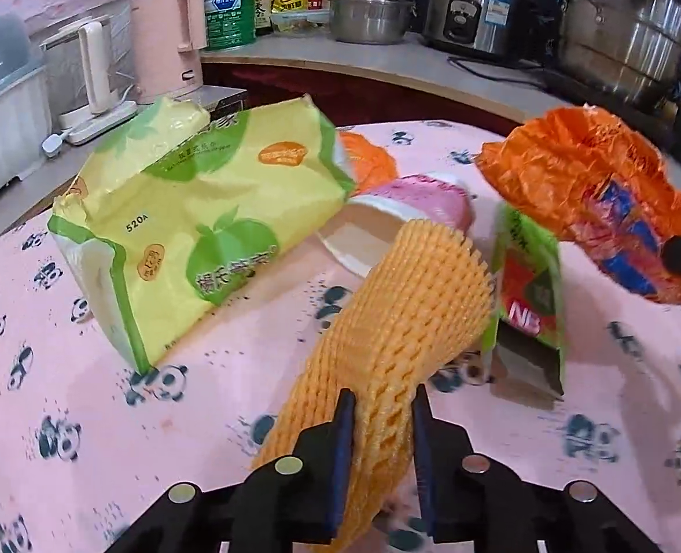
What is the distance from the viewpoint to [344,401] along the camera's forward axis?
10.5cm

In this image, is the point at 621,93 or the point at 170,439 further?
the point at 621,93

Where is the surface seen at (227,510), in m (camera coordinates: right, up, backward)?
(-0.028, -0.053, -0.067)

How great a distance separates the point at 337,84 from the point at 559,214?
53.0 cm

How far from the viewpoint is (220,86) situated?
61.7 centimetres

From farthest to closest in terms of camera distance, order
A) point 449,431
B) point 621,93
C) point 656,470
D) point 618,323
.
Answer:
1. point 621,93
2. point 618,323
3. point 656,470
4. point 449,431

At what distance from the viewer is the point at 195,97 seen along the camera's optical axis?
575 mm

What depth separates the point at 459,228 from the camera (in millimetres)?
192

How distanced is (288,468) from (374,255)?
0.154 m

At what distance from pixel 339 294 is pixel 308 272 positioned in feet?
0.086

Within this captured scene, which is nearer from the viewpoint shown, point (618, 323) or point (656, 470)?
point (656, 470)

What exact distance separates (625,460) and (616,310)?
0.361 ft

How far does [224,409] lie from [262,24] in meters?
0.987

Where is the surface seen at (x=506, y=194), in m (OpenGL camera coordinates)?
(0.062, 0.033, -0.123)

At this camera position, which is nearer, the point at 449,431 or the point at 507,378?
the point at 449,431

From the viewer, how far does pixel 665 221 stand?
121 mm

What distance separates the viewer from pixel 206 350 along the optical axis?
0.570 feet

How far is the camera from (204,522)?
6.2 centimetres

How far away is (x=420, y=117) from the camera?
0.488m

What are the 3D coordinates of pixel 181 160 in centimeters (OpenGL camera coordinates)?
(-7.9, 5.8, -15.8)

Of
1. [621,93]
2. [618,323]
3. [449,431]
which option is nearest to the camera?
[449,431]

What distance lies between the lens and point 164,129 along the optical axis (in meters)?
0.171

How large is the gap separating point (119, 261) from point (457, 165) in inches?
11.16
